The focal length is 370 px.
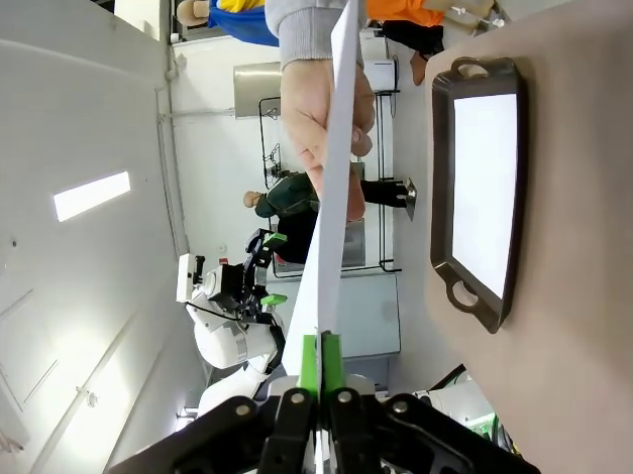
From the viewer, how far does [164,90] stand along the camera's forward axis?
3865 millimetres

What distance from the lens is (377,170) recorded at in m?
4.399

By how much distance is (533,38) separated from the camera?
34.3 cm

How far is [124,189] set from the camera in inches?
116.67

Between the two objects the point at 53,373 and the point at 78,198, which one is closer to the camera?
the point at 53,373

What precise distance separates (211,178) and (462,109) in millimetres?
4057

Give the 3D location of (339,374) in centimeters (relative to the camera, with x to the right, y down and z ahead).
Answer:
(0.8, 4.6, 11.5)

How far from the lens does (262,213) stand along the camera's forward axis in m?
3.702

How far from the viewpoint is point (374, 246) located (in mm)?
4687

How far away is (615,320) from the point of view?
26.5 cm

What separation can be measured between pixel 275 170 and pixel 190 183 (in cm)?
107.3

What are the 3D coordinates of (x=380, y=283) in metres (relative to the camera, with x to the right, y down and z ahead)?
(0.838, 0.616, 4.733)

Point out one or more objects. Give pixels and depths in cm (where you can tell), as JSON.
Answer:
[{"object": "tray", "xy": [444, 198], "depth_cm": 68.0}, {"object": "sheet", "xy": [333, 178]}]

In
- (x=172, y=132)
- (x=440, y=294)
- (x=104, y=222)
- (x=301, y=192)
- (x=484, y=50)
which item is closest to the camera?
(x=484, y=50)

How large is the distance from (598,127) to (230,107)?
425.4cm

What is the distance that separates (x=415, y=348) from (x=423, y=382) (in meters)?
0.453

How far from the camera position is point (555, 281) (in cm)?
37.0

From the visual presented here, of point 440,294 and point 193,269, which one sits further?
point 440,294
